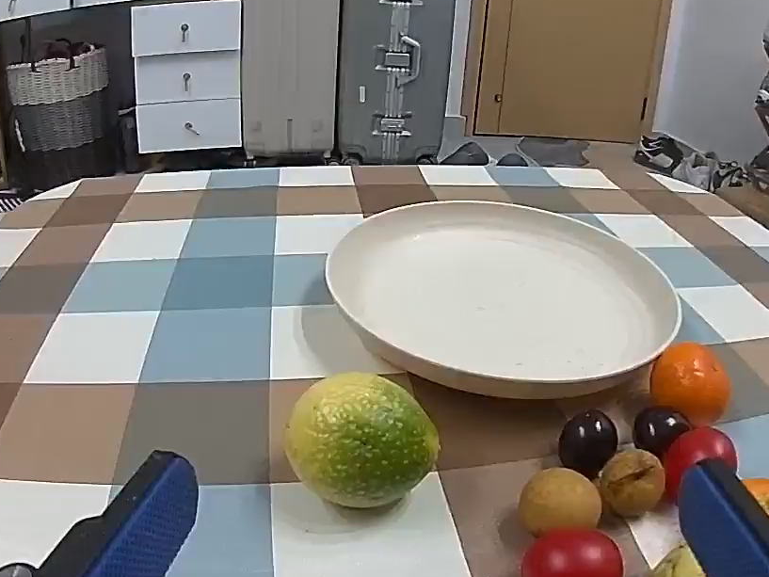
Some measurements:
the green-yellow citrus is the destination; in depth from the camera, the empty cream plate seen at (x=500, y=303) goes closer
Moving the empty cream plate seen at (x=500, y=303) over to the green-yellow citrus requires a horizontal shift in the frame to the left.
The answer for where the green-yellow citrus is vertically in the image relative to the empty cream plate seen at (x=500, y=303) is down.
